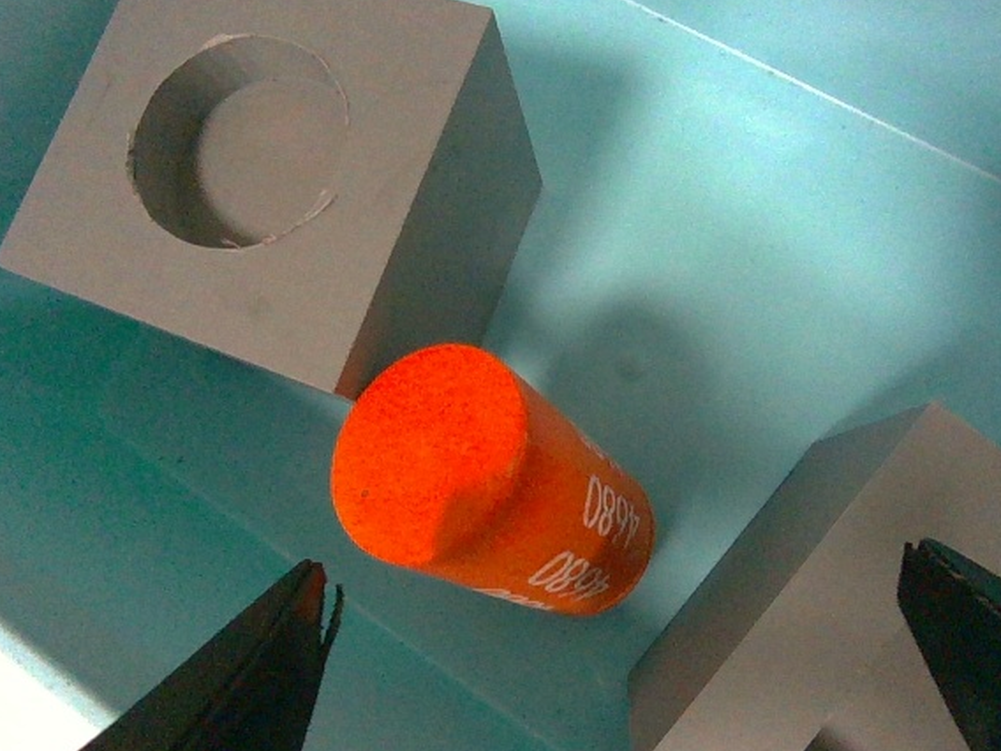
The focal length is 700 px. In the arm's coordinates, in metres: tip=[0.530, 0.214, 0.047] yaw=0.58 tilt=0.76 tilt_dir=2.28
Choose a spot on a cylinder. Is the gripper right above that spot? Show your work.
Cylinder: at (485, 489)
Spot straight below the gripper: (591, 567)
Offset right in the picture ≈ -0.015 m
Offset up in the picture ≈ 0.011 m
Picture right, in the arm's axes = (cos(yaw), sin(yaw)) = (cos(0.58), sin(0.58)) = (0.836, 0.548)
Picture up, in the arm's axes = (-sin(yaw), cos(yaw)) = (-0.548, 0.836)
Move = offset right × picture right + offset up × picture up = -0.015 × (0.836, 0.548) + 0.011 × (-0.548, 0.836) = (-0.019, 0.001) m
New position = tip + move = (0.530, 0.214) + (-0.019, 0.001) = (0.511, 0.215) m
Distance to move = √((-0.019)² + 0.001²) = 0.019 m
Lined up (within 0.02 m)? 0.019 < 0.02, so yes
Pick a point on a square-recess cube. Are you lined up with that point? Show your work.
Square-recess cube: at (846, 614)
Spot straight below the gripper: (591, 567)
Offset right in the picture ≈ 0.046 m
Offset up in the picture ≈ -0.008 m
Picture right, in the arm's axes = (cos(yaw), sin(yaw)) = (cos(0.58), sin(0.58)) = (0.836, 0.548)
Picture up, in the arm's axes = (-sin(yaw), cos(yaw)) = (-0.548, 0.836)
Move = offset right × picture right + offset up × picture up = 0.046 × (0.836, 0.548) + (-0.008) × (-0.548, 0.836) = (0.043, 0.019) m
New position = tip + move = (0.530, 0.214) + (0.043, 0.019) = (0.573, 0.233) m
Distance to move = √(0.043² + 0.019²) = 0.047 m
Lined up (within 0.02 m)? 0.047 ≥ 0.02, so no
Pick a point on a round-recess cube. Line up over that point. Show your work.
Round-recess cube: at (284, 173)
Spot straight below the gripper: (591, 567)
Offset right in the picture ≈ -0.071 m
Offset up in the picture ≈ 0.090 m
Picture right, in the arm's axes = (cos(yaw), sin(yaw)) = (cos(0.58), sin(0.58)) = (0.836, 0.548)
Picture up, in the arm's axes = (-sin(yaw), cos(yaw)) = (-0.548, 0.836)
Move = offset right × picture right + offset up × picture up = -0.071 × (0.836, 0.548) + 0.090 × (-0.548, 0.836) = (-0.109, 0.036) m
New position = tip + move = (0.530, 0.214) + (-0.109, 0.036) = (0.421, 0.250) m
Distance to move = √((-0.109)² + 0.036²) = 0.115 m
Lined up before the move (within 0.02 m)? 0.115 ≥ 0.02, so no
